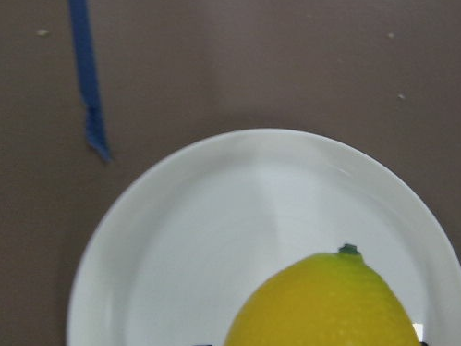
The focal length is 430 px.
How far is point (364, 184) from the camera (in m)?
0.231
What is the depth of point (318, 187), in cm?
23.4
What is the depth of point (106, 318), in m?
0.214
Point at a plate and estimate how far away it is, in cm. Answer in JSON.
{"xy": [167, 249], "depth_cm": 22.5}
